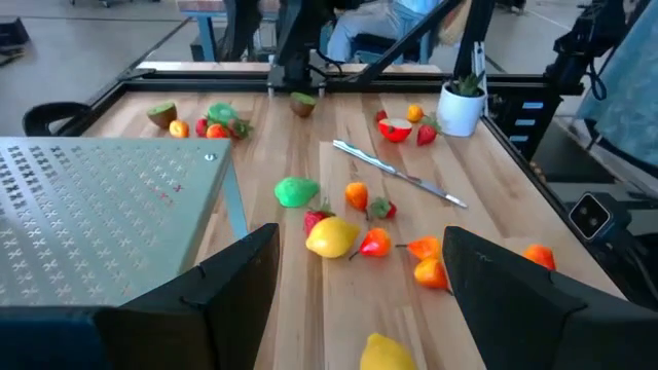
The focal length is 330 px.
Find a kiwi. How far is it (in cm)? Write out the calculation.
Position in the image: (162, 113)
Edge pixels: (154, 123), (173, 104)
Size in the image = sqrt((173 - 154)**2 + (123 - 104)**2) = 27 px
True size ~ 4.6 cm
Distance from the camera = focal length * true size / size in the image = 330 * 4.6 / 27 = 56.2 cm
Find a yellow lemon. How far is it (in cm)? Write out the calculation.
Position in the image: (334, 232)
Edge pixels: (322, 256), (341, 218)
Size in the image = sqrt((341 - 322)**2 + (256 - 218)**2) = 42 px
True size ~ 4.5 cm
Distance from the camera = focal length * true size / size in the image = 330 * 4.5 / 42 = 35.4 cm
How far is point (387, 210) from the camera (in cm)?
41.8
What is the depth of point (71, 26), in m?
4.040
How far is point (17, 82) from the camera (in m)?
2.847
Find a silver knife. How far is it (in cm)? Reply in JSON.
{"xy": [424, 184], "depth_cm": 47.7}
